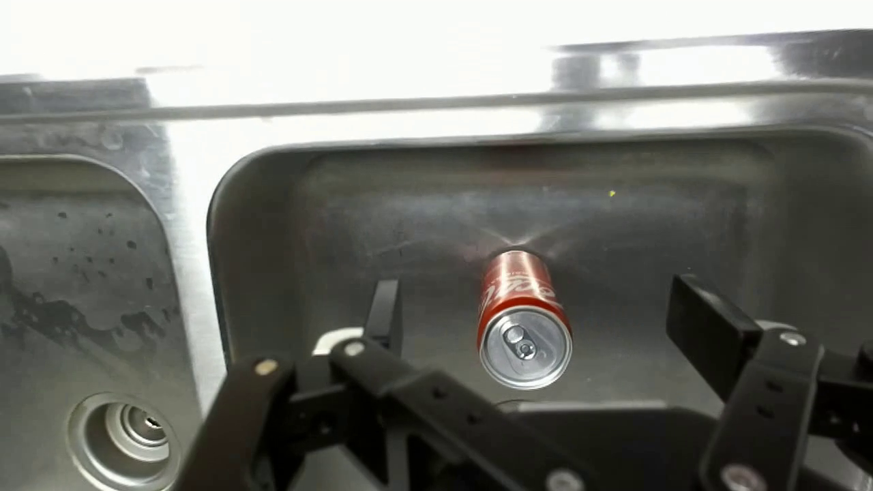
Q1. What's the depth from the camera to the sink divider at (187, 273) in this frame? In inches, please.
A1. The camera is 10.8 in from the sink divider at (187, 273).

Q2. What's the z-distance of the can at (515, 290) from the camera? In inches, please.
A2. Around 12.0 in.

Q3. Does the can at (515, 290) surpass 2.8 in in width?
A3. No

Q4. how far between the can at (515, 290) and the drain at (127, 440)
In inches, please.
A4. Around 16.6 in.

